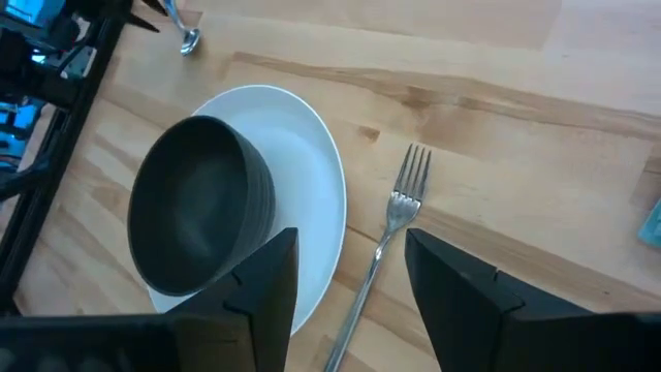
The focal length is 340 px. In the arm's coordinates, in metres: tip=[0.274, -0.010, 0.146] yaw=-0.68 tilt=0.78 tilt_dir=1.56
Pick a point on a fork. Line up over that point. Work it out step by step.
Fork: at (384, 240)
Spot straight below the gripper: (460, 253)
Offset right in the image: about -0.056 m
Offset up in the image: about 0.011 m
Image right, in the arm's axes = (cos(yaw), sin(yaw)) = (cos(-0.68), sin(-0.68)) = (0.778, -0.629)
Image up, in the arm's axes = (-sin(yaw), cos(yaw)) = (0.629, 0.778)
Move = offset right * image right + offset up * image up = -0.056 * (0.778, -0.629) + 0.011 * (0.629, 0.778) = (-0.037, 0.044) m
Goal = tip + move = (0.274, -0.010) + (-0.037, 0.044) = (0.237, 0.034) m
Distance to move = sqrt((-0.037)^2 + 0.044^2) = 0.057 m
Already lined up (within 0.02 m)? 0.057 >= 0.02, so no
